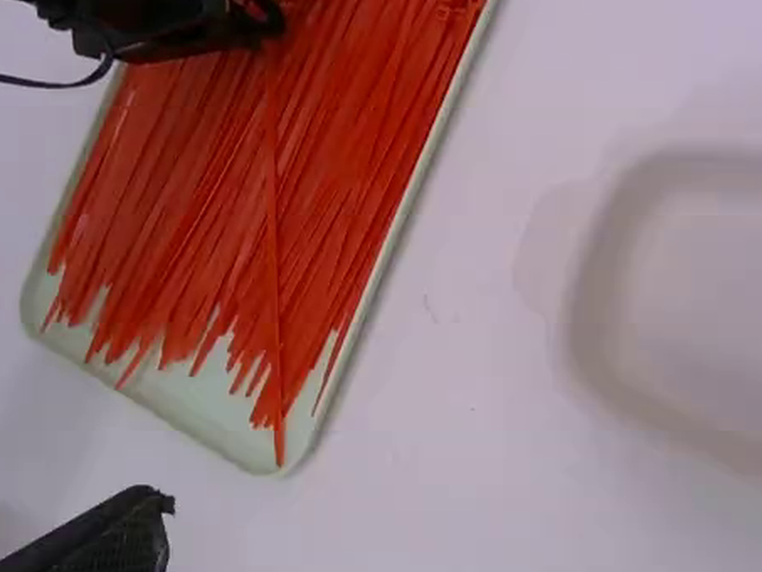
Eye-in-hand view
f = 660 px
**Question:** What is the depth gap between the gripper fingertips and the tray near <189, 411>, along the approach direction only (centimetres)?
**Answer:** 25.9cm more.

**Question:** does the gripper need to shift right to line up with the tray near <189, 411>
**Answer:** nope

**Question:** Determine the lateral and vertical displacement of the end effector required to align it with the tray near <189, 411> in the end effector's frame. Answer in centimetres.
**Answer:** Move the gripper 18.1cm to the left and 18.0cm down.

